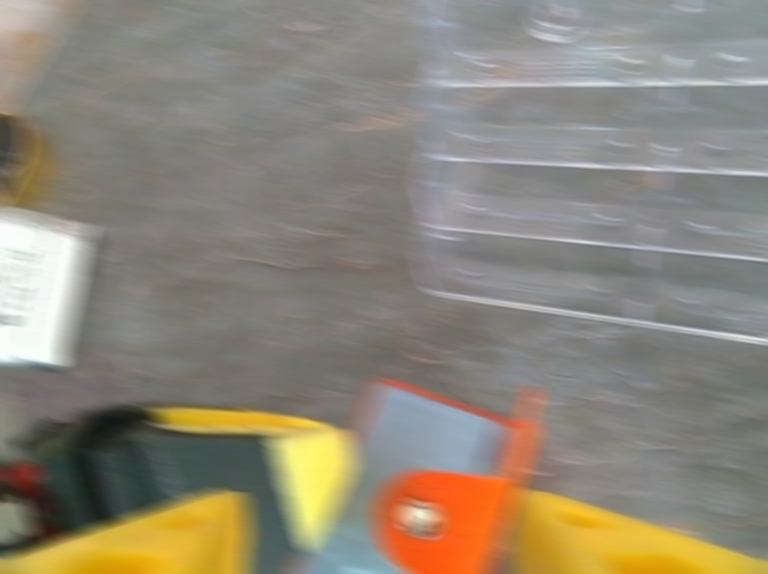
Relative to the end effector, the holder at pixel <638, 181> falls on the right.
